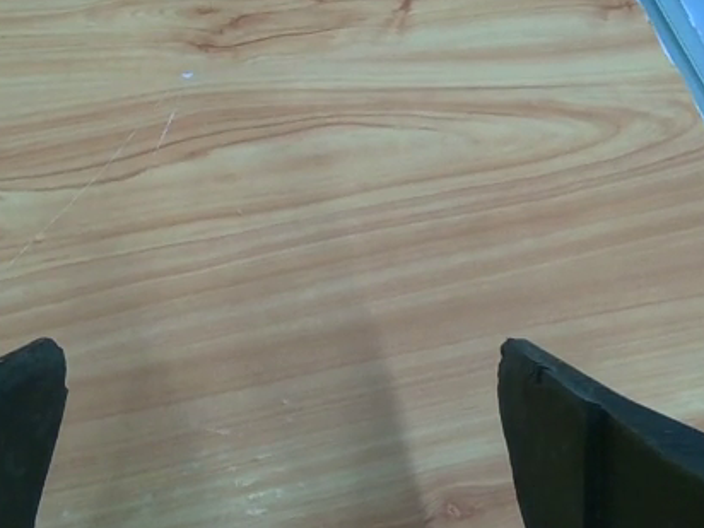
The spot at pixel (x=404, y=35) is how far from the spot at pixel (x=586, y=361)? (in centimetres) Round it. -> ~13 cm
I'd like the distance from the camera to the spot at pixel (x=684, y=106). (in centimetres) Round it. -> ~28 cm
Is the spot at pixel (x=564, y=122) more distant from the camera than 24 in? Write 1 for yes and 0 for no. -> 0
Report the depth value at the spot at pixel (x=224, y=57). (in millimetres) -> ~243 mm
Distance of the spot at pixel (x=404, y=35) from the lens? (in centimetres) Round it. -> ~27 cm
